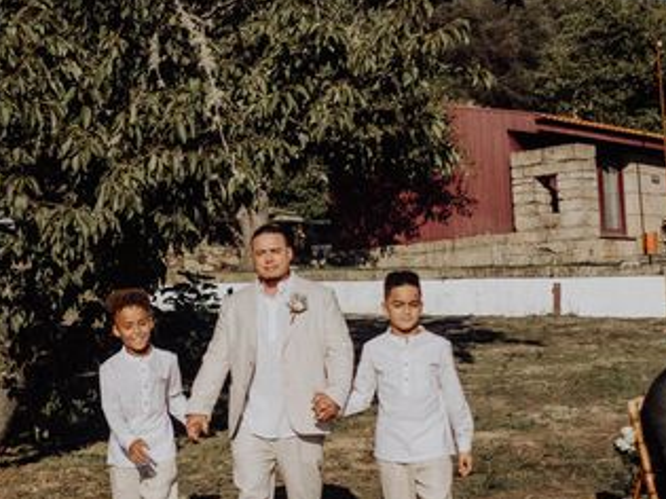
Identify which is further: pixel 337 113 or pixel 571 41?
pixel 571 41

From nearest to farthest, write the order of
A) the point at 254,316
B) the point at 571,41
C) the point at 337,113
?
the point at 254,316 < the point at 337,113 < the point at 571,41

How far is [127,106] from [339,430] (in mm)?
4810

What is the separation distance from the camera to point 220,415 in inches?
538

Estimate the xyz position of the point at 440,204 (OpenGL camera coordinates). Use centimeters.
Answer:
(310, 133, -3156)

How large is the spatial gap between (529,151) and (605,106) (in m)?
13.5

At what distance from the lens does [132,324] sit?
591cm

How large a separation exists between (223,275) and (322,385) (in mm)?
23624

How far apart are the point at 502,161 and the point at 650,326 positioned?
11.4 m

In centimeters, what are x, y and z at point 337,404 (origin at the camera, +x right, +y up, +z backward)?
(2, -84, -583)

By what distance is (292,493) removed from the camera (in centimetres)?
601

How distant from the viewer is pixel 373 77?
11.6 m

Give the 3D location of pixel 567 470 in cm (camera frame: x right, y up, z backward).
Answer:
(202, -191, -959)

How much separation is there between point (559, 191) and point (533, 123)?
249 centimetres

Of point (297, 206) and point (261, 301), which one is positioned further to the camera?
point (297, 206)

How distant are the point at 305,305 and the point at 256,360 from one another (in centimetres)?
41

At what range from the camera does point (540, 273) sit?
24.9 metres

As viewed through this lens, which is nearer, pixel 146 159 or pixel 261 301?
pixel 261 301

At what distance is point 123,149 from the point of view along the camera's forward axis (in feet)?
28.7

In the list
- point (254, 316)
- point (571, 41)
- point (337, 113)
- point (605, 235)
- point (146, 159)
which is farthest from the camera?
point (571, 41)

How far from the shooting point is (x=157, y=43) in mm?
9836

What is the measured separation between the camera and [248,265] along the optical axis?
107ft

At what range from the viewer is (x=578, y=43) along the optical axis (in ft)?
147
